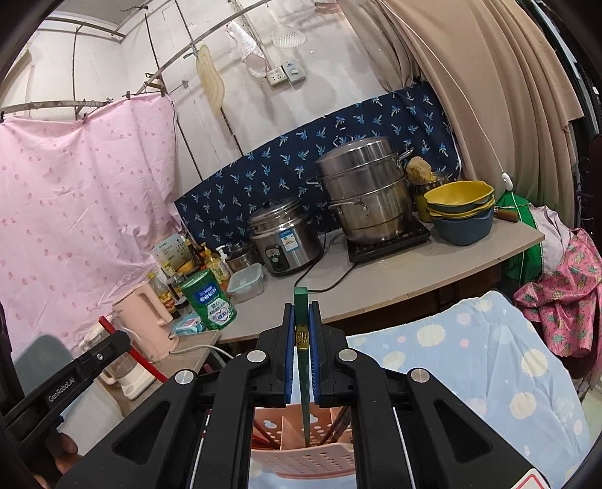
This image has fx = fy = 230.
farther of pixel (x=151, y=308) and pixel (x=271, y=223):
Pixel (x=271, y=223).
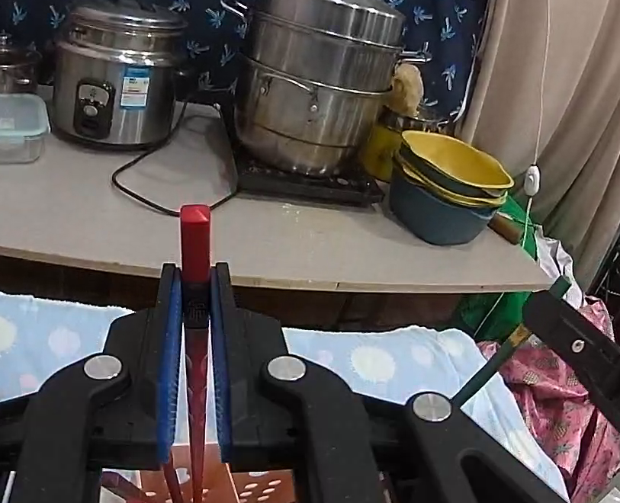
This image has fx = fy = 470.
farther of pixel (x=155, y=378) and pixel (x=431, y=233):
Pixel (x=431, y=233).
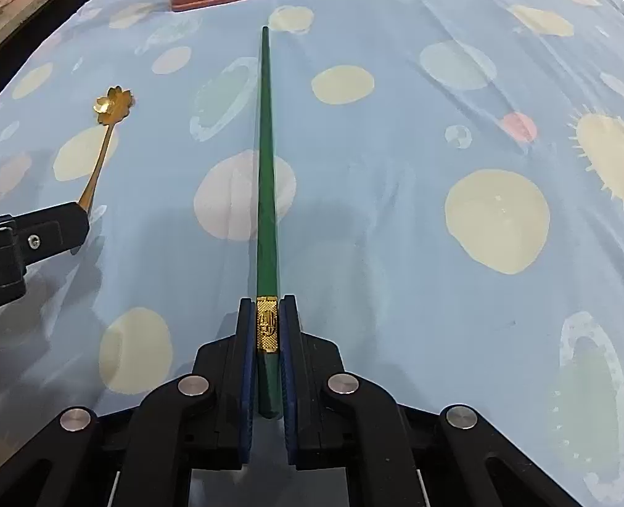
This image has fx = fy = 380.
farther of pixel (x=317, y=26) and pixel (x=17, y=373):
Pixel (x=317, y=26).
